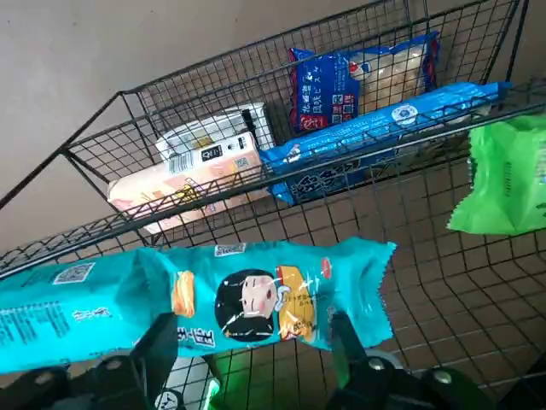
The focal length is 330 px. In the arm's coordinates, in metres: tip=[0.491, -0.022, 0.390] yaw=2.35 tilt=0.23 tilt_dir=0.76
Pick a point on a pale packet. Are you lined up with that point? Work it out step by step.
Pale packet: at (206, 166)
Where the gripper would land: (256, 322)
Gap right in the image ≈ -0.057 m
Gap up in the image ≈ 0.033 m
Image right, in the arm's axes = (cos(yaw), sin(yaw)) = (cos(2.35), sin(2.35)) = (-0.703, 0.711)
Image up, in the arm's axes = (-sin(yaw), cos(yaw)) = (-0.711, -0.703)
Move = gap right × image right + gap up × image up = -0.057 × (-0.703, 0.711) + 0.033 × (-0.711, -0.703) = (0.017, -0.064) m
New position = tip + move = (0.491, -0.022) + (0.017, -0.064) = (0.508, -0.086) m
Length of the move = √(0.017² + (-0.064)²) = 0.066 m
Lined up (within 0.02 m)? 0.066 ≥ 0.02, so no
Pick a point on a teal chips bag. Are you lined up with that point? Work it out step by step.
Teal chips bag: at (256, 296)
Where the gripper would land: (256, 322)
Gap right in the image ≈ 0.001 m
Gap up in the image ≈ 0.019 m
Image right, in the arm's axes = (cos(yaw), sin(yaw)) = (cos(2.35), sin(2.35)) = (-0.703, 0.711)
Image up, in the arm's axes = (-sin(yaw), cos(yaw)) = (-0.711, -0.703)
Move = gap right × image right + gap up × image up = 0.001 × (-0.703, 0.711) + 0.019 × (-0.711, -0.703) = (-0.014, -0.013) m
New position = tip + move = (0.491, -0.022) + (-0.014, -0.013) = (0.477, -0.035) m
Length of the move = √((-0.014)² + (-0.013)²) = 0.019 m
Lined up (within 0.02 m)? 0.019 < 0.02, so yes
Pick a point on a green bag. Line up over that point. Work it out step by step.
Green bag: at (502, 179)
Where the gripper would land: (256, 322)
Gap right in the image ≈ 0.106 m
Gap up in the image ≈ 0.067 m
Image right, in the arm's axes = (cos(yaw), sin(yaw)) = (cos(2.35), sin(2.35)) = (-0.703, 0.711)
Image up, in the arm's axes = (-sin(yaw), cos(yaw)) = (-0.711, -0.703)
Move = gap right × image right + gap up × image up = 0.106 × (-0.703, 0.711) + 0.067 × (-0.711, -0.703) = (-0.122, 0.028) m
New position = tip + move = (0.491, -0.022) + (-0.122, 0.028) = (0.369, 0.006) m
Length of the move = √((-0.122)² + 0.028²) = 0.125 m
Lined up before the move (within 0.02 m)? 0.125 ≥ 0.02, so no
